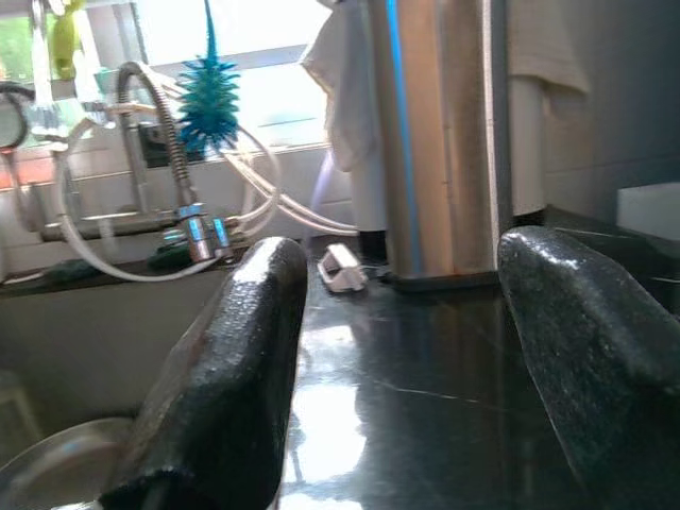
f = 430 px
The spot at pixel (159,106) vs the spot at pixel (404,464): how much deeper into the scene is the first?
22.3 cm

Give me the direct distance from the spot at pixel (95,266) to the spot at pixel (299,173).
27.7 cm

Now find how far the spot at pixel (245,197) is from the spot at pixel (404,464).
44.1 cm

